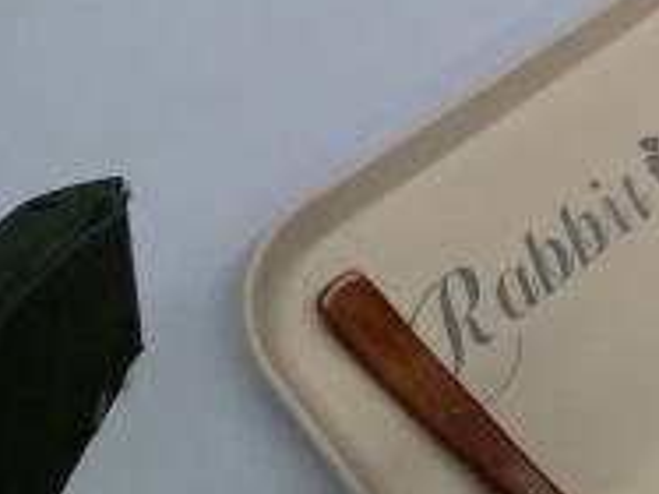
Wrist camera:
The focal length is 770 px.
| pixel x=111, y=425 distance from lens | 19 cm |
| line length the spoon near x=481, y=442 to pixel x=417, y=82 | 11 cm |
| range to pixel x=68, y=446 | 8 cm |
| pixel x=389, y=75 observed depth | 24 cm |
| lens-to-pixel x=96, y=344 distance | 9 cm |
